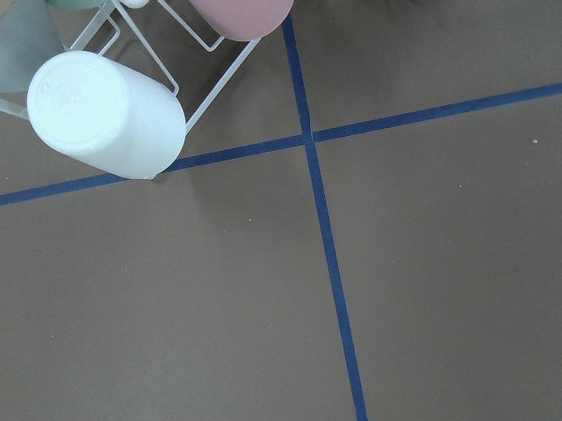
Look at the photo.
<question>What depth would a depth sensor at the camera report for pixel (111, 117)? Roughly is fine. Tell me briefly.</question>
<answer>Around 9 inches.</answer>
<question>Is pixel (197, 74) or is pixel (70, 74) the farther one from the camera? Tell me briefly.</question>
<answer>The more distant is pixel (197, 74).</answer>
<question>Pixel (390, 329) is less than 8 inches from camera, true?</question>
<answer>No</answer>
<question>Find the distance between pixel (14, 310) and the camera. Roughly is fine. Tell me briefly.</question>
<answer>The depth is 16 inches.</answer>
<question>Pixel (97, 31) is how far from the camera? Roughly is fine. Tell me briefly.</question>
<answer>It's roughly 15 inches from the lens.</answer>
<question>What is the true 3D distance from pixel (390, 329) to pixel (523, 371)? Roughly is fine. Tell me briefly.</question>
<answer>Around 5 inches, point to point.</answer>
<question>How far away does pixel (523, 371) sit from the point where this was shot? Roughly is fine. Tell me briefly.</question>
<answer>Approximately 14 inches.</answer>
